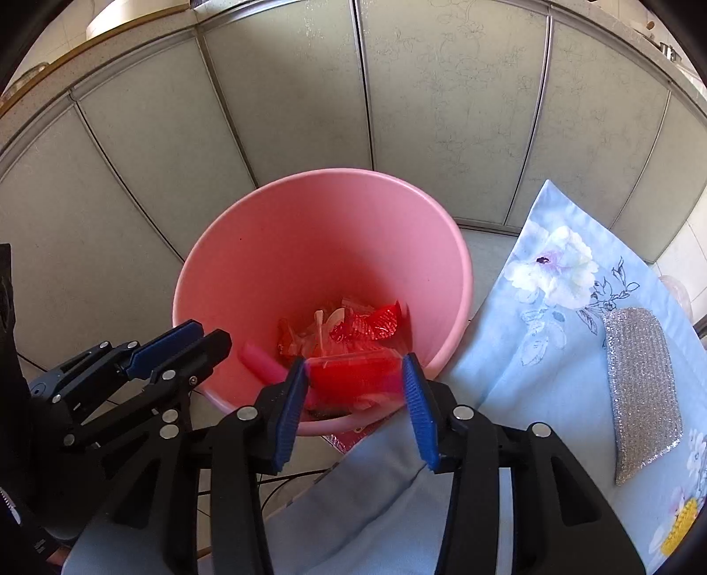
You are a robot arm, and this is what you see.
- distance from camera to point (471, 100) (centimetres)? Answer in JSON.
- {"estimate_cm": 44.5}
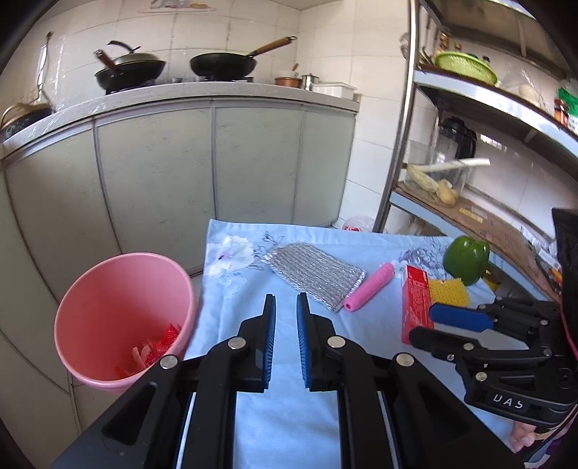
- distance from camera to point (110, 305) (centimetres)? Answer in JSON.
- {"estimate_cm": 28.0}
